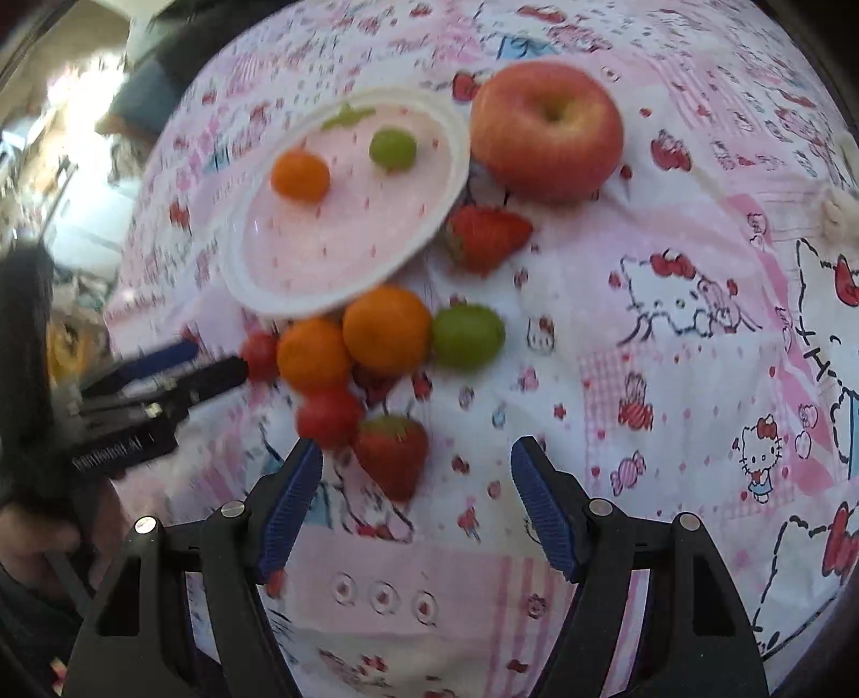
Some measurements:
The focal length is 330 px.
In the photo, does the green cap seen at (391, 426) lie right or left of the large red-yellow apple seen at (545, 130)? left
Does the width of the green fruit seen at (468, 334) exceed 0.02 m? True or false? true
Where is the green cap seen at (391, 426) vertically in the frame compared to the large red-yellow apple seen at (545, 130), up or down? down
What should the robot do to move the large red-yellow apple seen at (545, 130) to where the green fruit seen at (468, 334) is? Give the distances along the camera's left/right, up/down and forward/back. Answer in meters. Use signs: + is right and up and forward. [-0.04, -0.09, +0.02]
